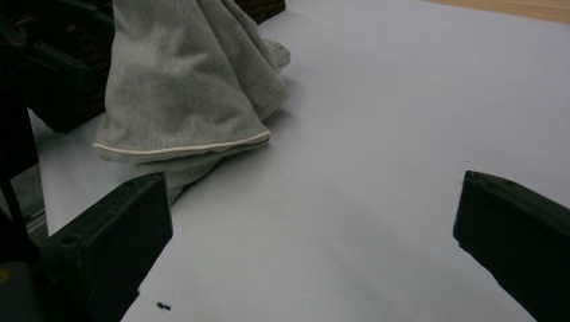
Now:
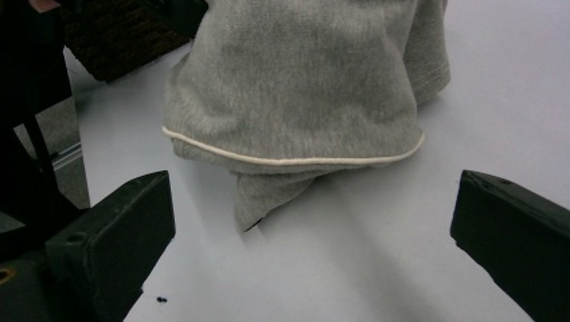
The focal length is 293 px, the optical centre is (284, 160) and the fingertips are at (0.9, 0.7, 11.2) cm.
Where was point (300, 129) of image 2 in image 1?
[166, 132]
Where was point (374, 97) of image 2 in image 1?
[206, 107]
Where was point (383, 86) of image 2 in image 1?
[207, 100]
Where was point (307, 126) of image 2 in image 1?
[170, 130]
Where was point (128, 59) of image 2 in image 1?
[80, 114]
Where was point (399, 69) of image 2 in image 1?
[217, 89]
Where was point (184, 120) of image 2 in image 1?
[104, 135]
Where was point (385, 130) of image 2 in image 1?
[220, 127]
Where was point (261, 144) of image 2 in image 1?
[140, 143]
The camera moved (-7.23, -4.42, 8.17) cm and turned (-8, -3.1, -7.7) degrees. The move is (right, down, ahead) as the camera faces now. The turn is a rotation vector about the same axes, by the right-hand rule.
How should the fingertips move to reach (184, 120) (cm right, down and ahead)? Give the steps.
Match in image 1: (104, 135)
Lens distortion: small
With the camera's turn undone = (104, 135) rotated by (8, 3.1, 7.7) degrees = (128, 72)
Shift in x = 128 - 184 = -56 px
Pixels from centre = 128 - 284 = -156 px
Depth = (focal length * move right - pixels from centre * move ahead) / shift = (293 * (-7.23) - (-156) * 8.17) / (-56) = (-2118.39 - (-1274.52)) / (-56) = -843.87 / (-56) = 15.1 cm
Right of the camera = (x - centre x) * depth / focal length = (184 - 284) * 15.1 / 293 = -5.2 cm
Down from the camera = (y - centre y) * depth / focal length = (120 - 160) * 15.1 / 293 = -2.1 cm
From the fingertips = (right, down, depth) - fingertips = (-5.2, -2.1, 15.1) - (0.9, 0.7, 11.2) = (-6.1, -2.8, 3.9) cm
Between the fingers? no
